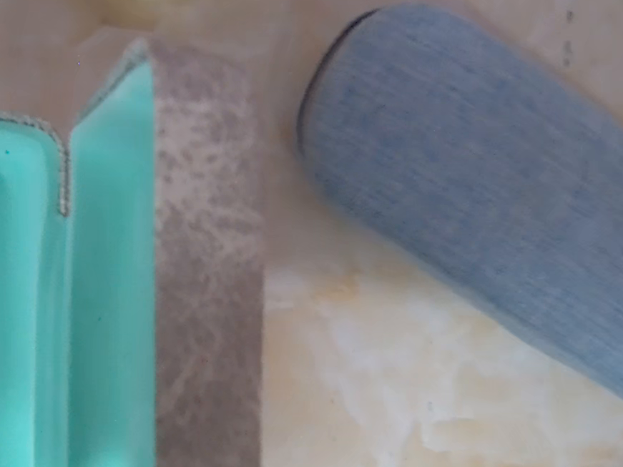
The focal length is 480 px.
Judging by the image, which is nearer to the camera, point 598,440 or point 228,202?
point 228,202

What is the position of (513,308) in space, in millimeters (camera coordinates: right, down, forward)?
(58, 22, 161)

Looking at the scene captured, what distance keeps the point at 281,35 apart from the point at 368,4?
0.107ft

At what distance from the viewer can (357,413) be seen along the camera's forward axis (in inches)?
7.10

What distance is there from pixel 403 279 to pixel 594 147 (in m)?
0.065

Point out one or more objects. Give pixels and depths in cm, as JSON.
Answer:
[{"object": "blue case", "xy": [539, 223], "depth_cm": 15.9}]

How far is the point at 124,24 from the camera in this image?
16.0cm

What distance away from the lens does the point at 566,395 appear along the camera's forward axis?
204 mm

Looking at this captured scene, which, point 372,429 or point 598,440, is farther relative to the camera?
point 598,440

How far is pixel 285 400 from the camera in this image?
173mm

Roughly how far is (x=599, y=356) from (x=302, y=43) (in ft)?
0.436

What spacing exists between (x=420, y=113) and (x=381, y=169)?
1.8 centimetres

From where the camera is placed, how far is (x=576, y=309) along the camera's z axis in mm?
163

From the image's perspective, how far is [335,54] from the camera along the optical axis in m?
0.153

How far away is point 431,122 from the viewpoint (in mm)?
151

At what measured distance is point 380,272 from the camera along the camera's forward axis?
184 millimetres

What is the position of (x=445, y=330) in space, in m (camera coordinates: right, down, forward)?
(0.047, 0.034, 0.190)
